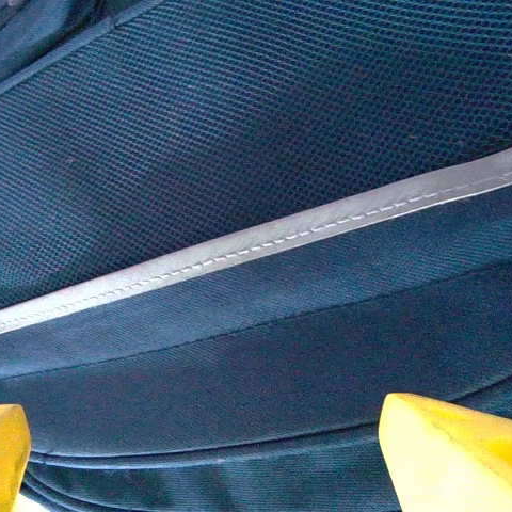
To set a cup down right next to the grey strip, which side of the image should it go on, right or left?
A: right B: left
A
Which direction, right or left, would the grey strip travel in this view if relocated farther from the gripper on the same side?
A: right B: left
A
